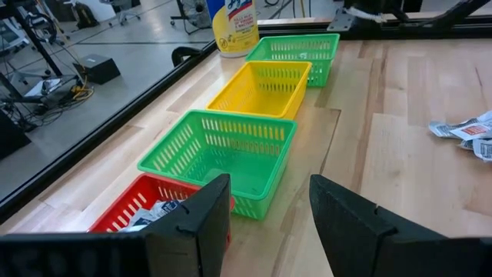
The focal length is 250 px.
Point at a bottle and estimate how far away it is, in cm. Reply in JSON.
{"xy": [233, 12], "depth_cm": 53.5}
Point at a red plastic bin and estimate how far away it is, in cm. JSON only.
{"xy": [152, 188], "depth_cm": 26.2}
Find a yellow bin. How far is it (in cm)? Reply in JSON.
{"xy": [264, 91], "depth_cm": 44.3}
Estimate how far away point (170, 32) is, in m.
3.945
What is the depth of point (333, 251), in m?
0.083
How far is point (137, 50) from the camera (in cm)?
357.5
